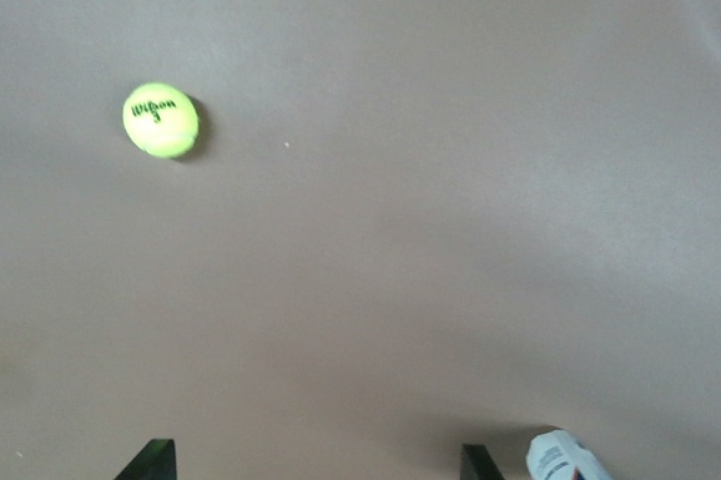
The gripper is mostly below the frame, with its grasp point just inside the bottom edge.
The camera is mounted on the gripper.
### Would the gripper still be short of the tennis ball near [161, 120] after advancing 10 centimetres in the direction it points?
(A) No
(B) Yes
B

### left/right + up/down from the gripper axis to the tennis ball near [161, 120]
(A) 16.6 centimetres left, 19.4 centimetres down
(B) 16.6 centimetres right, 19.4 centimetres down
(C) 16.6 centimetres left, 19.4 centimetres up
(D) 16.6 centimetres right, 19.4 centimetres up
C

